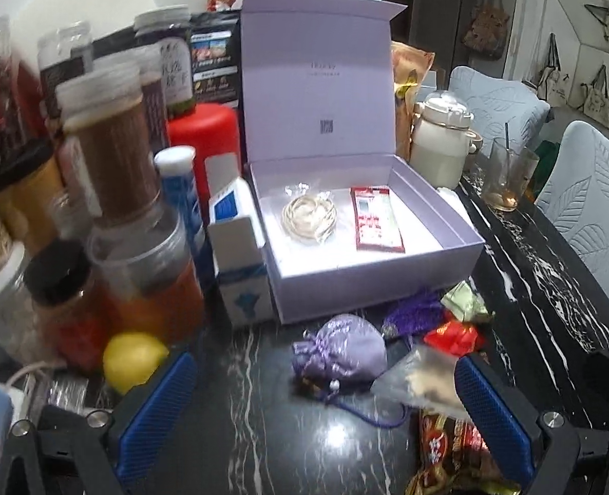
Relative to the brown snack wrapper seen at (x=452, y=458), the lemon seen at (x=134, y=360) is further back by 4.3 centimetres.
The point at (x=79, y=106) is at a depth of 13.8 centimetres.
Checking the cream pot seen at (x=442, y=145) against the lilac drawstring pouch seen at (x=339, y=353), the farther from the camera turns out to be the cream pot.
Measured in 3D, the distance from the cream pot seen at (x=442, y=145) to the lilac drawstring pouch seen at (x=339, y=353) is 35.7 centimetres.
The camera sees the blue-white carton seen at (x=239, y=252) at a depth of 22.9 centimetres.
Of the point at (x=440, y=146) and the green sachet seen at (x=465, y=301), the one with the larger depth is the point at (x=440, y=146).
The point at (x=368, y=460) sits 18.8 centimetres from the camera.
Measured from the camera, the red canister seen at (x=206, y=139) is 28.2 centimetres away.
